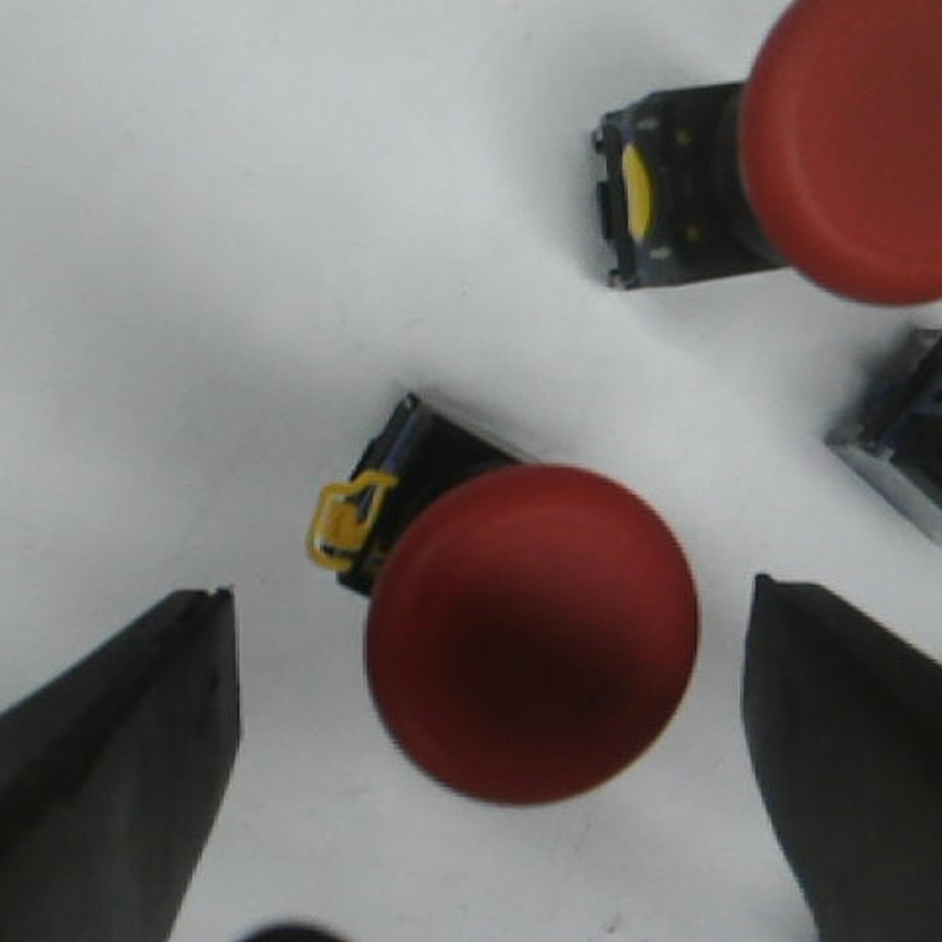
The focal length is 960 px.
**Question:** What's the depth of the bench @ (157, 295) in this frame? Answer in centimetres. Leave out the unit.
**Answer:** 16.9

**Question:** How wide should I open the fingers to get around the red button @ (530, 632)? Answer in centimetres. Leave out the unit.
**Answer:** 3.7

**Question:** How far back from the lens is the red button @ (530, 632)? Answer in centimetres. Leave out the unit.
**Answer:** 10.6

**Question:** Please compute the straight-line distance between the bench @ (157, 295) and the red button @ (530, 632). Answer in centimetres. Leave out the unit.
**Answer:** 10.0

